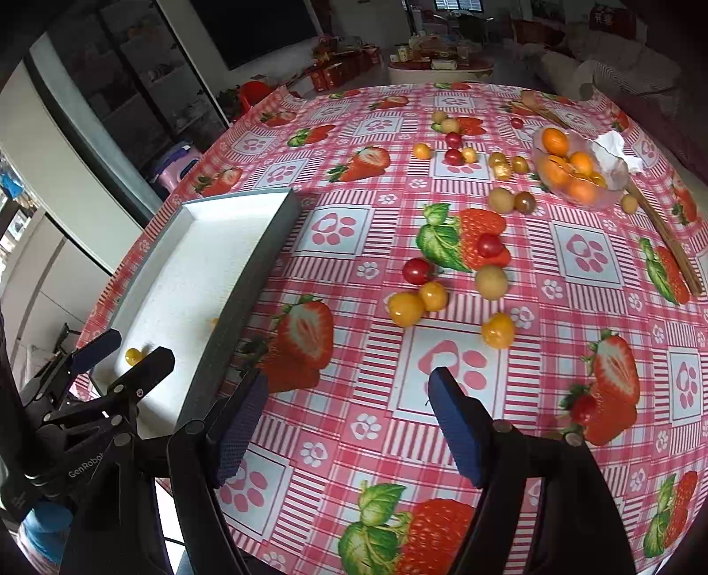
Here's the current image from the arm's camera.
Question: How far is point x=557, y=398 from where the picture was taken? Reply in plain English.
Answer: The distance between the lens and point x=557, y=398 is 132 millimeters.

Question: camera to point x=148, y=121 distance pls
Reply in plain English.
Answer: In this image, the depth of point x=148, y=121 is roughly 1061 millimeters.

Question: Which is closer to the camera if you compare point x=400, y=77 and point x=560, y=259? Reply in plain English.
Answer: Checking point x=400, y=77 against point x=560, y=259, the one with less depth is point x=560, y=259.

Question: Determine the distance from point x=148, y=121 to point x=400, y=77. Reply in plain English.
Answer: Point x=148, y=121 and point x=400, y=77 are 1615 millimeters apart.

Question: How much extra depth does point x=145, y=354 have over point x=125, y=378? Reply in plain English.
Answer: The extra depth of point x=145, y=354 over point x=125, y=378 is 136 millimeters.

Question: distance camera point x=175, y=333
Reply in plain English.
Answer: The scene depth at point x=175, y=333 is 249 millimeters.

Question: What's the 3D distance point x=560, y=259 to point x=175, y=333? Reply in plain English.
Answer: The real-world distance between point x=560, y=259 and point x=175, y=333 is approximately 379 millimeters.

